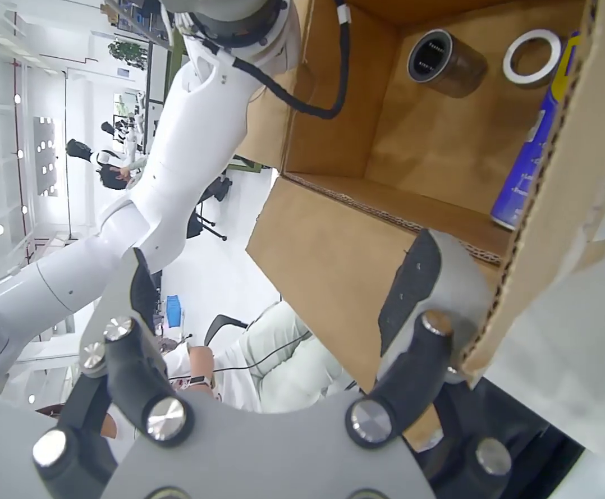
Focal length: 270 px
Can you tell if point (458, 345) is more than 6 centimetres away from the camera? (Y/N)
Y

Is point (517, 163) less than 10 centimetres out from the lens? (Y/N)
N

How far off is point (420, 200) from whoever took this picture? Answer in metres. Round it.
about 0.32 metres

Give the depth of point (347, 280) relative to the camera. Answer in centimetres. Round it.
about 25 centimetres

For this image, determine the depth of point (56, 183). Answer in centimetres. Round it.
about 504 centimetres

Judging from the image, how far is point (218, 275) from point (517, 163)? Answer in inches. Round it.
about 115 inches

